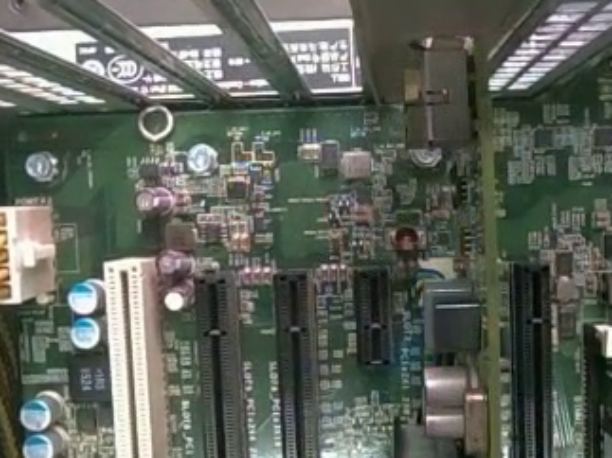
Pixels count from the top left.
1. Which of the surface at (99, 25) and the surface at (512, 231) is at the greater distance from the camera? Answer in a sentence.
Measured from the camera, the farther of the surface at (99, 25) and the surface at (512, 231) is the surface at (512, 231).
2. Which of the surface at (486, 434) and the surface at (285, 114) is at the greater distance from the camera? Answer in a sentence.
Measured from the camera, the farther of the surface at (486, 434) and the surface at (285, 114) is the surface at (285, 114).
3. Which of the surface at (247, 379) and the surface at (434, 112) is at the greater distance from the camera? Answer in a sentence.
Measured from the camera, the farther of the surface at (247, 379) and the surface at (434, 112) is the surface at (247, 379).
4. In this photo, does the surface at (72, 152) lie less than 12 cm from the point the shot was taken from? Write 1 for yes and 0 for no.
0
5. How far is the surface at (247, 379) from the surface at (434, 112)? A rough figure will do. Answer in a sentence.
Going straight from the surface at (247, 379) to the surface at (434, 112) covers 11 cm.
